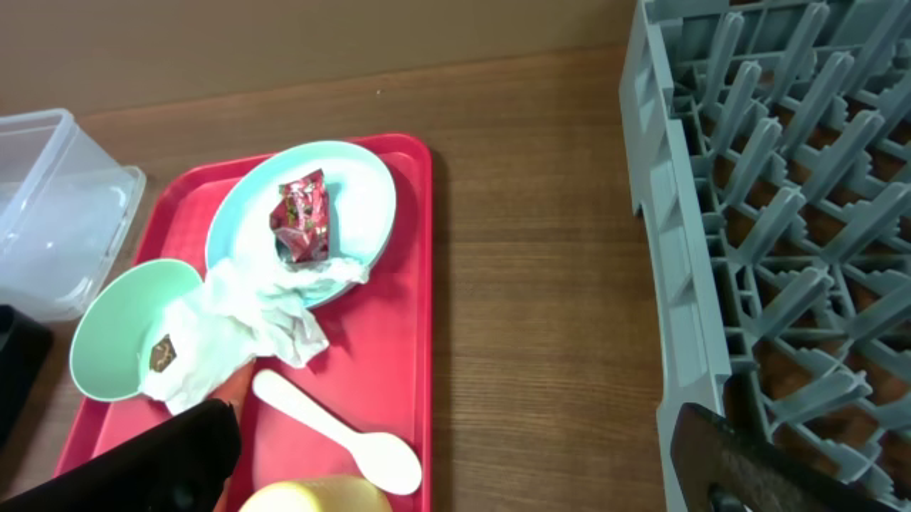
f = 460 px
Q: Someone who gets it right says the white spoon near <387, 461> is on which side of the gripper in the camera view, right or left?
(1) right
(2) left
A: 2
Q: Is the horizontal gap from the pale green bowl near <118, 333> to the left edge bigger than half the image width?
(1) yes
(2) no
A: 2
